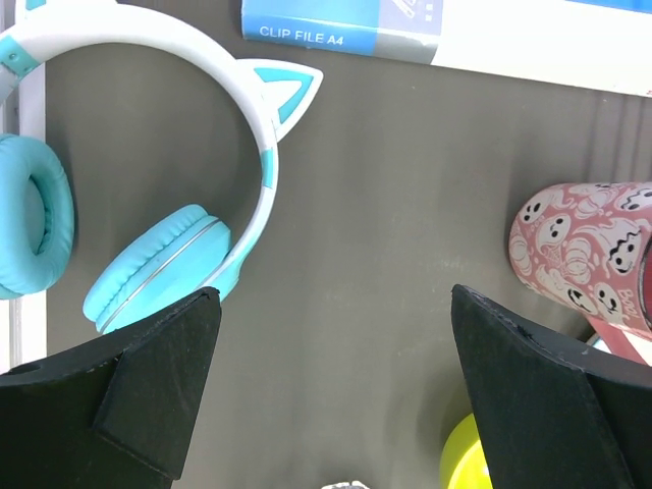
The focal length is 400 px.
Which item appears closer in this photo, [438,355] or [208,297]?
[208,297]

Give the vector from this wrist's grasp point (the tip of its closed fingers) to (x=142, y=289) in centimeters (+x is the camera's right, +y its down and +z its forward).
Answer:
(-9.5, 0.3, 4.7)

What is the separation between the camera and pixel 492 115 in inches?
11.20

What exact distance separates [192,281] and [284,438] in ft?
0.529

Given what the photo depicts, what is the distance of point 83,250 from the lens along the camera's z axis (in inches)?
10.40

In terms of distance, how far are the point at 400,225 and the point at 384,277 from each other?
0.040 metres

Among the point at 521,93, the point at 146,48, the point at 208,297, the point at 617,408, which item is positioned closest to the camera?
the point at 617,408

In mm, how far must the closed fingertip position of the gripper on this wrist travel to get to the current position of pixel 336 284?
139

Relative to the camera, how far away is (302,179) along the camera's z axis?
0.903 feet

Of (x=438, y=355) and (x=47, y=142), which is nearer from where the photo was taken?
(x=47, y=142)

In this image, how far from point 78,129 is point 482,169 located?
0.905ft

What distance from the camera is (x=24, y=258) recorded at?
20.3 centimetres

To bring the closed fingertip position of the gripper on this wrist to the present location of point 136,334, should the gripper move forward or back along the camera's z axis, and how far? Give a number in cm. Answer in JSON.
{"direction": "back", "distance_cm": 5.2}

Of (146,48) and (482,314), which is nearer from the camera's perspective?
(482,314)

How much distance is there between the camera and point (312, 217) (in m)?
0.280

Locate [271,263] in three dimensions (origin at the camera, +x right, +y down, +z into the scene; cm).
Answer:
(-4.2, 1.3, 28.1)

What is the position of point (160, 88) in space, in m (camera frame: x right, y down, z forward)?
(-0.111, -0.102, 0.256)

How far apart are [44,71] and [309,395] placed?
0.280 m

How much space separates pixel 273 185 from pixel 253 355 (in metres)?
0.128

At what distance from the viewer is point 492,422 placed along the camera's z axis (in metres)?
0.109

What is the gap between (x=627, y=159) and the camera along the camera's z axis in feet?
0.990

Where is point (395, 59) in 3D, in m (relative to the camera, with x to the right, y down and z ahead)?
(0.044, -0.126, 0.268)

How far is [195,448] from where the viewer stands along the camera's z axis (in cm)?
29.3

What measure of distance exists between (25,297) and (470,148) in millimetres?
324

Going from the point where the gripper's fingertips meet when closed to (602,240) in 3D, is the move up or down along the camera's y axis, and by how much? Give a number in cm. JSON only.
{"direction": "up", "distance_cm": 2.1}

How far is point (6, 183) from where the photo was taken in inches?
7.55

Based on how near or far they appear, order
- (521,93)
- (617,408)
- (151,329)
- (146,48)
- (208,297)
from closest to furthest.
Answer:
(617,408), (151,329), (208,297), (146,48), (521,93)
